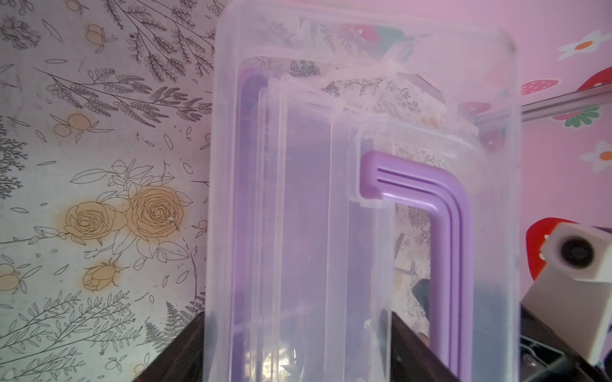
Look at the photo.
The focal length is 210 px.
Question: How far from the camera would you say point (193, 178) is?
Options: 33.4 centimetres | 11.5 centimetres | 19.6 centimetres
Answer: 19.6 centimetres

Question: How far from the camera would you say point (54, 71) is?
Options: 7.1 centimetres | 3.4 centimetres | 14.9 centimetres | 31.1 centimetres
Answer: 14.9 centimetres

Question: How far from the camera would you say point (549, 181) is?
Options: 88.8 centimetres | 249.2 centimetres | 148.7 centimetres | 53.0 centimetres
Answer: 53.0 centimetres

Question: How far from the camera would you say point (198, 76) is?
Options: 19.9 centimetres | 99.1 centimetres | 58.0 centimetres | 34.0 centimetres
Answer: 19.9 centimetres

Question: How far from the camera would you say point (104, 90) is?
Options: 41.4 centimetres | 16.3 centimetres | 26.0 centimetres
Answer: 16.3 centimetres

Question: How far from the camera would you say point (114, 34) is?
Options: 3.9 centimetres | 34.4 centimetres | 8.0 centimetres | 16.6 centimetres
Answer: 16.6 centimetres

